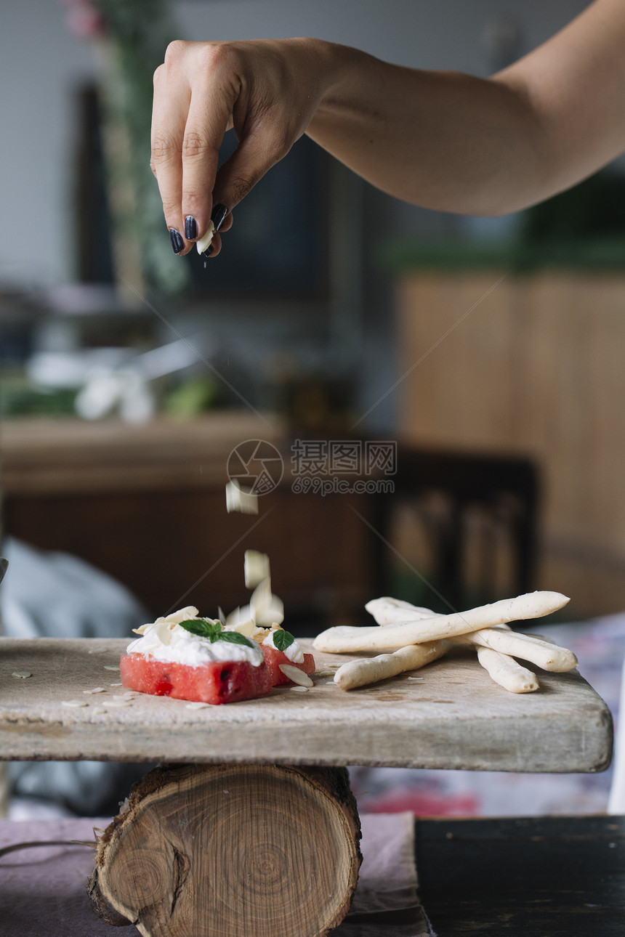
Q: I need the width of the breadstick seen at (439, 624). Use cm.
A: 1.2 cm
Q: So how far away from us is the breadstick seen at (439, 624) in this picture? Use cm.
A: 82.1 cm
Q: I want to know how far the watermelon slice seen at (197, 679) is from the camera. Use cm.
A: 76.8 cm
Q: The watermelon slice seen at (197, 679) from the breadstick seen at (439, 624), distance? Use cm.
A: 13.5 cm
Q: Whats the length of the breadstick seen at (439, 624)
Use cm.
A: 13.4 cm
